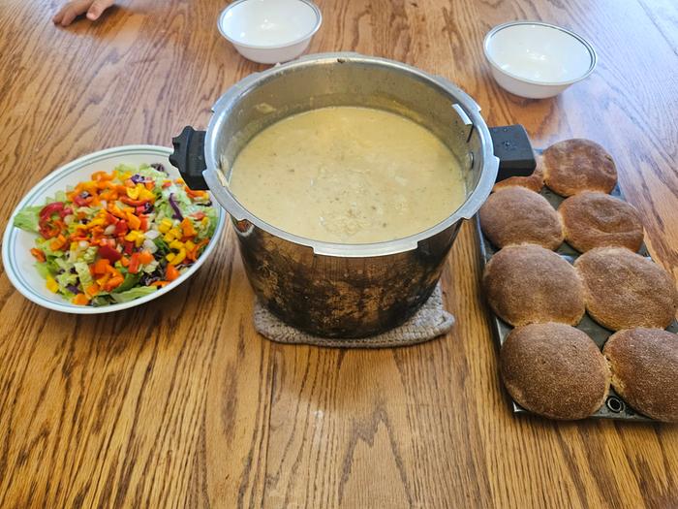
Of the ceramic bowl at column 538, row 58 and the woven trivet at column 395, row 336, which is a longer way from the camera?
The ceramic bowl is further.

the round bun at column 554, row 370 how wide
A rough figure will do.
About 10 centimetres, judging by the image.

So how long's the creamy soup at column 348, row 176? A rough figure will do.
I'd put the creamy soup at column 348, row 176 at 23 centimetres.

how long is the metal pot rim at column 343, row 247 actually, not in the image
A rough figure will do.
Approximately 23 centimetres.

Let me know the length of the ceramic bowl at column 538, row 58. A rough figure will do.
Looks like 16 centimetres.

